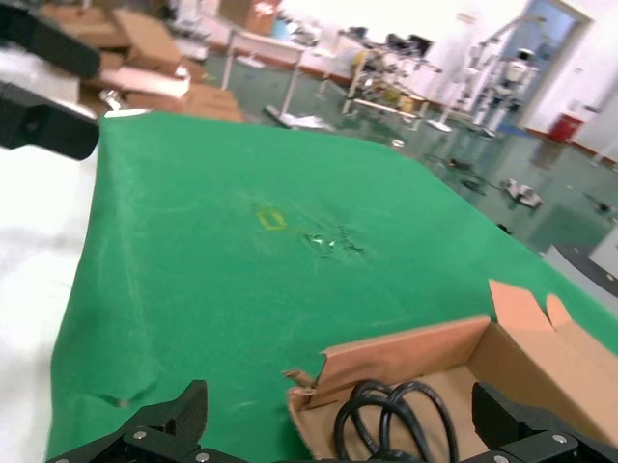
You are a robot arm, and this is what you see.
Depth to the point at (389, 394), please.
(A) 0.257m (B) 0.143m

(A)

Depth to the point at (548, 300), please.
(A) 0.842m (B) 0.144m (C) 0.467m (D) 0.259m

(C)

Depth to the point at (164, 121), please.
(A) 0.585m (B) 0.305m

(A)

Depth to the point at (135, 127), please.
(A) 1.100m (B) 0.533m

(B)

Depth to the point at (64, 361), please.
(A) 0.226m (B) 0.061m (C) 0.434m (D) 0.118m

(A)

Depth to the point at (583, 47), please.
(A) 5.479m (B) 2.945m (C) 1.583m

(A)

